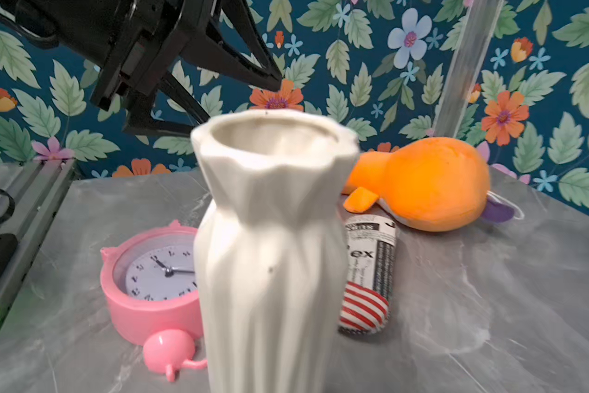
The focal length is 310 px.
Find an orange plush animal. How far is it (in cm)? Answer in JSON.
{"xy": [426, 182], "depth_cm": 33.3}
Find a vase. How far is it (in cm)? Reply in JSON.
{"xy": [259, 292], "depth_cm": 10.4}
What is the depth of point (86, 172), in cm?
54.3
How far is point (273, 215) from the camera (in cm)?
9.7
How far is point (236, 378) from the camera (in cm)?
12.8
